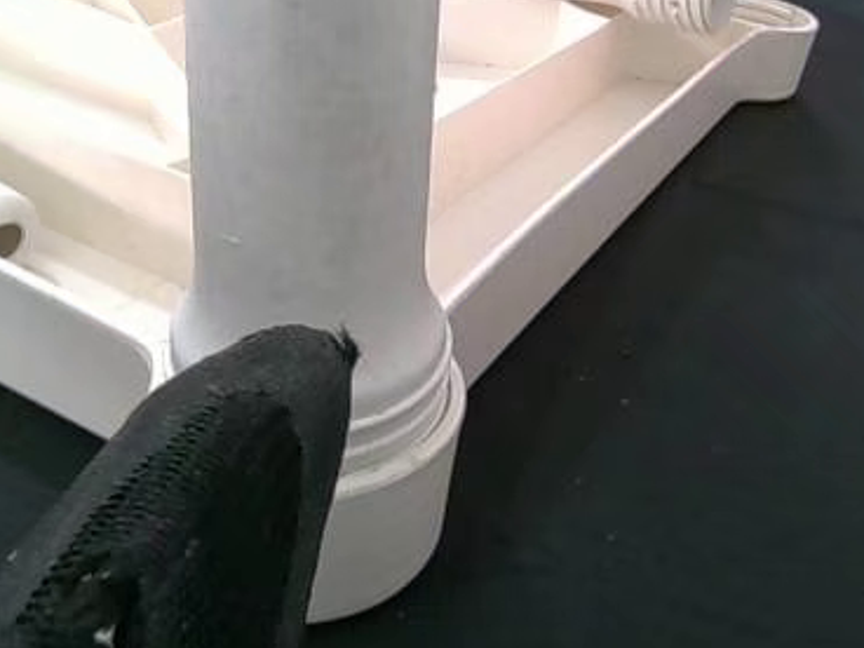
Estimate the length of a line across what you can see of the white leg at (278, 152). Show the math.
True size ≈ 3.5 cm
Endpoints: (193, 152), (430, 152)
Size in pixels = 430 - 193 = 237 px
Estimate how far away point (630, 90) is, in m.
0.41
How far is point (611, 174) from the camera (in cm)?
28.2
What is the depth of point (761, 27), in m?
0.41
